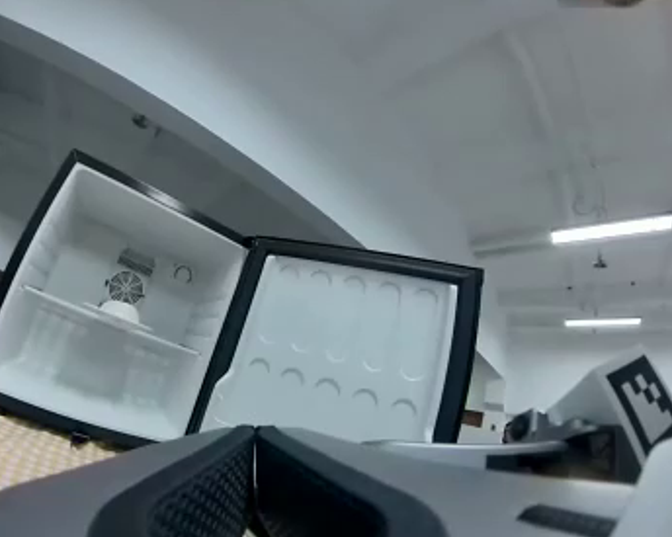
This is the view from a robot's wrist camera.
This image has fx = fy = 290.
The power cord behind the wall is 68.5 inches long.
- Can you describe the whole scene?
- A compact fridge with a black frame and white interior is open, with a white rounded object on its clear shelf. Part of a yellow and white checked cloth shows at the lower left, and the gripper's dark fingers are at the bottom. The room behind is white, with bright strip lights on the ceiling at the right.
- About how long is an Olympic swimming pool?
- An Olympic swimming pool is 50 metres long.
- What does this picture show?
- A small black and white fridge stands with its door wide open in front of a gripper in a white room.
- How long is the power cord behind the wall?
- 68.5 inches
- Distance of the point near (122,309) from the lens? Answer in a sentence.
- The point near (122,309) sits about 18.0 in away.
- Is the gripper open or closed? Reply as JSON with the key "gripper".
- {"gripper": "closed"}
